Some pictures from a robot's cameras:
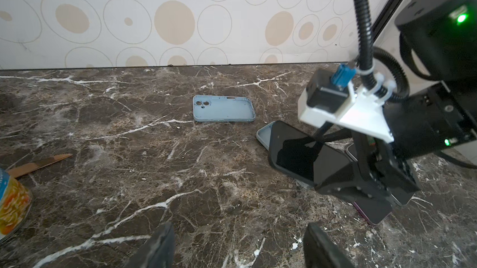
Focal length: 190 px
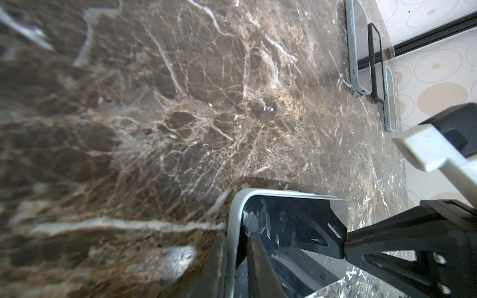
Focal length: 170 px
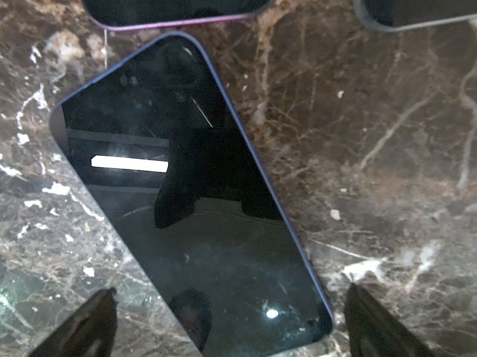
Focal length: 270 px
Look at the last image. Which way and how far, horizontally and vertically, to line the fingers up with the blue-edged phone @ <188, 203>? Shift 0.7 inches to the left and 0.6 inches up.
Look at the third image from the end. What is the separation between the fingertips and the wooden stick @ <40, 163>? roughly 15.0 inches
